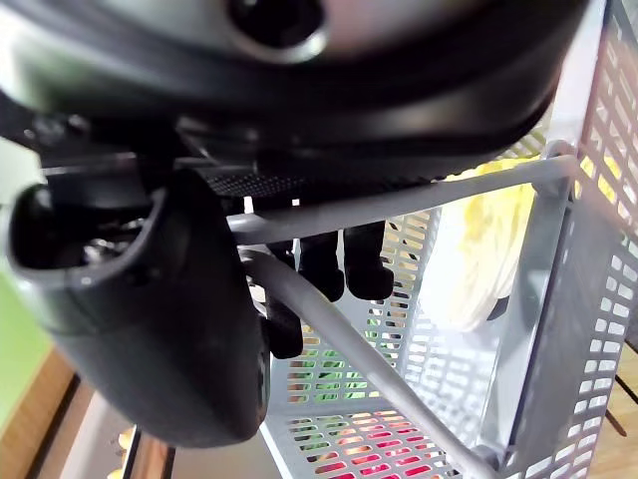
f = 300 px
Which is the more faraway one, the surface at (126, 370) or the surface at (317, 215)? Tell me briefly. The surface at (317, 215), it's more distant.
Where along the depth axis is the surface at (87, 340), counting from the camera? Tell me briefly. 4cm.
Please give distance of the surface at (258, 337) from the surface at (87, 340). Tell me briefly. About 4cm.
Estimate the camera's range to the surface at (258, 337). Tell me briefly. The surface at (258, 337) sits about 7cm away.
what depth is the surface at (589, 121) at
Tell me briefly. Its depth is about 12cm.
